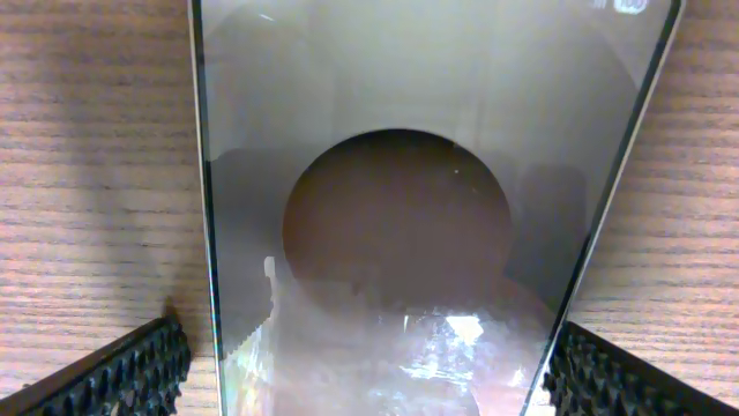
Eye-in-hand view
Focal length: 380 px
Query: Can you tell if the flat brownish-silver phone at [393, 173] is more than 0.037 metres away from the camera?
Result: Yes
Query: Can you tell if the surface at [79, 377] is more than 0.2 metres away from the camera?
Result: No
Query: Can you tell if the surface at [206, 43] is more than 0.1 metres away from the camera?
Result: No
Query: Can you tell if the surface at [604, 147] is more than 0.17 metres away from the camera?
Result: No
